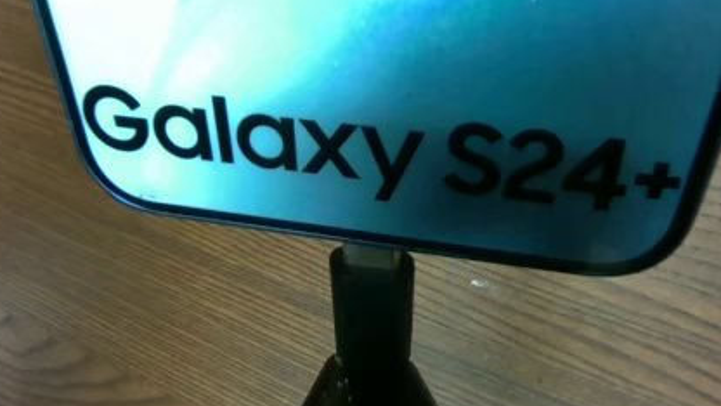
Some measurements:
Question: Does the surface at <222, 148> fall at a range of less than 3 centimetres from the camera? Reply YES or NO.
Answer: NO

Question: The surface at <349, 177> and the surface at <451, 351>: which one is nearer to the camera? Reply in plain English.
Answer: Pretty sure it's the surface at <349, 177>.

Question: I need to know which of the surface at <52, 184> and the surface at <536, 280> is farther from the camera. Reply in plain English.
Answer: The surface at <52, 184>.

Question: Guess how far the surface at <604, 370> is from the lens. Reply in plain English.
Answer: Somewhere near 28.0 centimetres.

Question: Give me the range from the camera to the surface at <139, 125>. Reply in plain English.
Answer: I'd estimate 7.2 centimetres.

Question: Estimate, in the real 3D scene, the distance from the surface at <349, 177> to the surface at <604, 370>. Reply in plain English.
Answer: Looks like 25.9 centimetres.

